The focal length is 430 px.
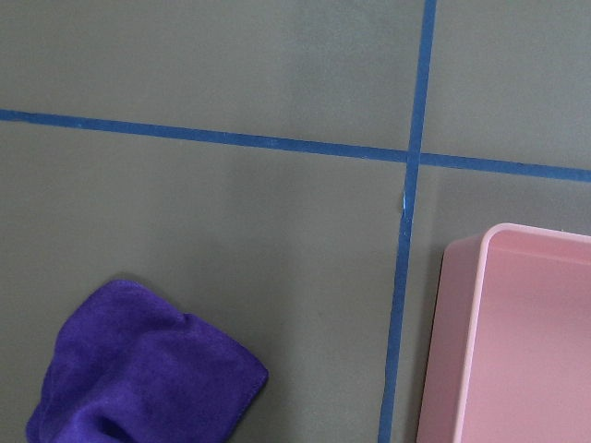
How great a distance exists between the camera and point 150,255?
0.367 m

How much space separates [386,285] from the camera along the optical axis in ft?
1.168

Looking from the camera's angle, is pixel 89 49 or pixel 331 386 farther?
pixel 89 49

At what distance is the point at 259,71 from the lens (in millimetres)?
370

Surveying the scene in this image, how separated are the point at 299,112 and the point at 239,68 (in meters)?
0.065

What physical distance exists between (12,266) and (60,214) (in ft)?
0.203

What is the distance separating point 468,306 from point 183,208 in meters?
0.237

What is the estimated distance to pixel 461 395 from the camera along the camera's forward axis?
0.819 feet

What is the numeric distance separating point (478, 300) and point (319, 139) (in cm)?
18.4

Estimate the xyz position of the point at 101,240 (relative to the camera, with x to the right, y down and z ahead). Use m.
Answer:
(-0.169, 0.018, 0.369)

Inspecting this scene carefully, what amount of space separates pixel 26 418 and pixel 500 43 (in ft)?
1.696

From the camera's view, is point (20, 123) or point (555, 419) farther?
point (20, 123)

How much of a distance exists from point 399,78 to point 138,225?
0.843 feet

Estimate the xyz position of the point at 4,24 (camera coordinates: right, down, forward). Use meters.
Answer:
(-0.264, -0.177, 0.382)

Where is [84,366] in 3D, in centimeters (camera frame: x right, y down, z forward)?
(-17.3, 12.0, 34.8)

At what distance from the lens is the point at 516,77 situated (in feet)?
1.182

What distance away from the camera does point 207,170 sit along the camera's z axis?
1.206 ft

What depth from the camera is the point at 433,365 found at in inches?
13.02

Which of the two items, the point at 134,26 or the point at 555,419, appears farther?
the point at 134,26

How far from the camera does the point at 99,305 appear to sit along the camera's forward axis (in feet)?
1.174

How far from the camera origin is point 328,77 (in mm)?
367
